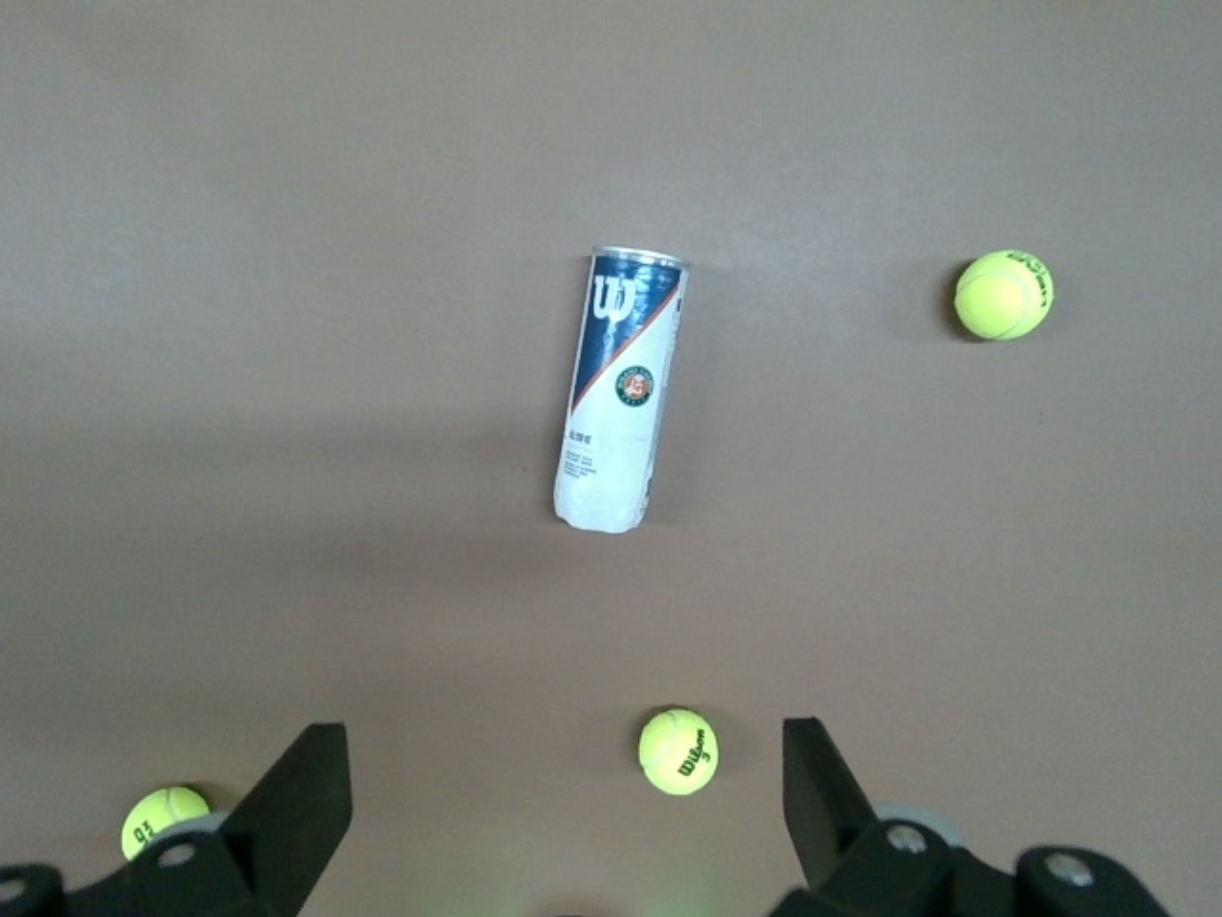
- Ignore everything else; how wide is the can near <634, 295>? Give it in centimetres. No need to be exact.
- Around 7cm, I'd say.
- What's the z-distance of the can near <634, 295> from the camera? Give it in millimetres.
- I'd estimate 530mm.
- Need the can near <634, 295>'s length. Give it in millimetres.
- That's around 208mm.
